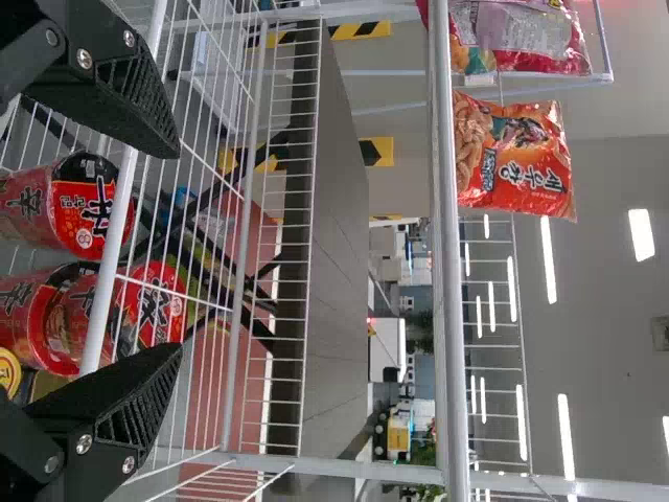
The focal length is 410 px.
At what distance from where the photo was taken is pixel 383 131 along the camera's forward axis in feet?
5.79

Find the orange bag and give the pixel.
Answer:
(512, 158)

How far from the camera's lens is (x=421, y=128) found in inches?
68.15
